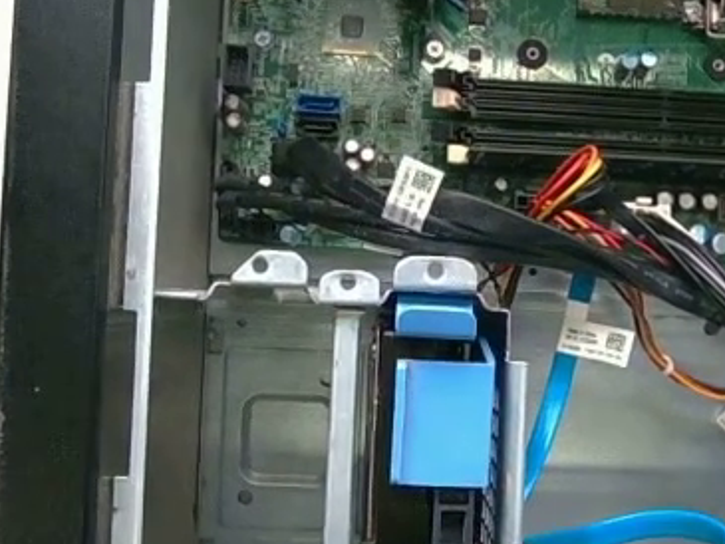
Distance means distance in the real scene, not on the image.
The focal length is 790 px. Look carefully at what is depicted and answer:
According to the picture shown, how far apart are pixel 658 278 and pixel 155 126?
0.537 ft

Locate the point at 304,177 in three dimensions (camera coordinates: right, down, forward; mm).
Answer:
(-18, -31, 261)

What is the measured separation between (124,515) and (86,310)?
40 mm

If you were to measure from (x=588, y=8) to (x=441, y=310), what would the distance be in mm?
196

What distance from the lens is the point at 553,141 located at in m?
0.30

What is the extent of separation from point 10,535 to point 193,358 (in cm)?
15.4

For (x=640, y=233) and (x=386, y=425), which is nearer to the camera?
(x=386, y=425)

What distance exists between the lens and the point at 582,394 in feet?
1.04

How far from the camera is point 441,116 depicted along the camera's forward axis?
302 millimetres

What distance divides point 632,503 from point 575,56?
18.3 centimetres

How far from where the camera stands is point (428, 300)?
6.53 inches

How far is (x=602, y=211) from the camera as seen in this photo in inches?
10.21

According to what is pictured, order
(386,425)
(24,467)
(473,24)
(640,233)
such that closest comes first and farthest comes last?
(24,467) < (386,425) < (640,233) < (473,24)

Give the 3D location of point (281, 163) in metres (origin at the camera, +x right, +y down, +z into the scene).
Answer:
(-0.028, -0.037, 0.277)

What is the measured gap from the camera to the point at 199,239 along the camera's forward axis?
0.29 meters

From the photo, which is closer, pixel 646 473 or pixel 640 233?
pixel 640 233

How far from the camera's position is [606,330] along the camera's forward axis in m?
0.26

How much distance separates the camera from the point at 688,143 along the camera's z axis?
0.29 m

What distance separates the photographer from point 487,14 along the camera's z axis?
1.008ft

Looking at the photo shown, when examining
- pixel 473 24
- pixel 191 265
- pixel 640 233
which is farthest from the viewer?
pixel 473 24

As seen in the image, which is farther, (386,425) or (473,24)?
(473,24)

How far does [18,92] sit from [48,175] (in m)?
0.02

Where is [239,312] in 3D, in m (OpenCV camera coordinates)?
(-0.048, 0.016, 0.319)
